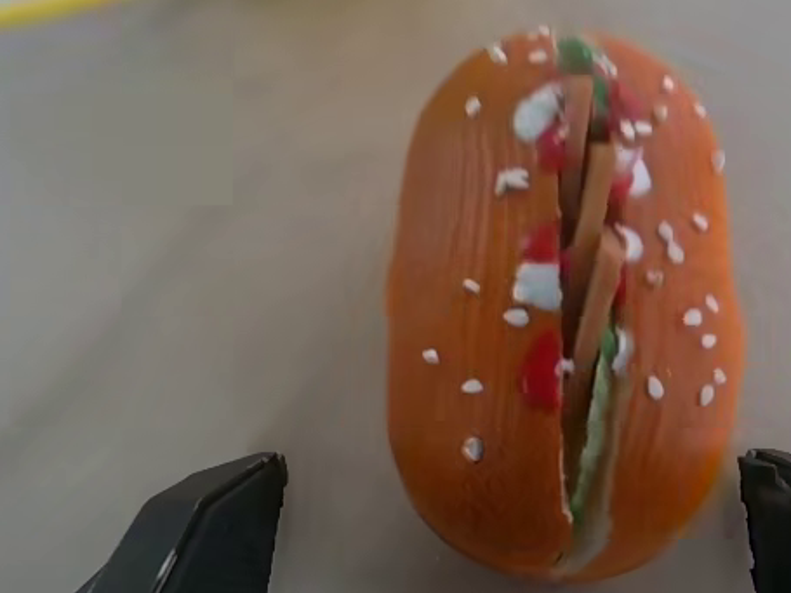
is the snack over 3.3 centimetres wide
yes
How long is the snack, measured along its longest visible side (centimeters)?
From one end to the other, the snack is roughly 7.0 centimetres.
